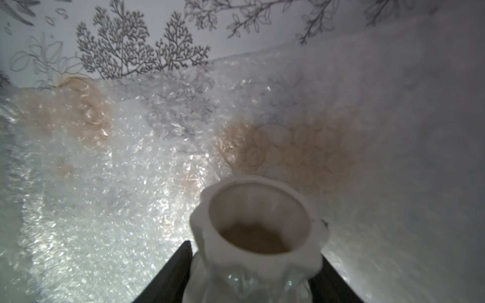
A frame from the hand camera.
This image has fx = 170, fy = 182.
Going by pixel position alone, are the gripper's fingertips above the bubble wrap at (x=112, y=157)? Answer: no
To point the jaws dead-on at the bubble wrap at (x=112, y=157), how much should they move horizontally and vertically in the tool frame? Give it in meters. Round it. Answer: 0.09 m left / 0.03 m up
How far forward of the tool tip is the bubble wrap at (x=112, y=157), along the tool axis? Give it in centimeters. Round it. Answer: 4 cm
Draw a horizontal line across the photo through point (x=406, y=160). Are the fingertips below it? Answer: yes
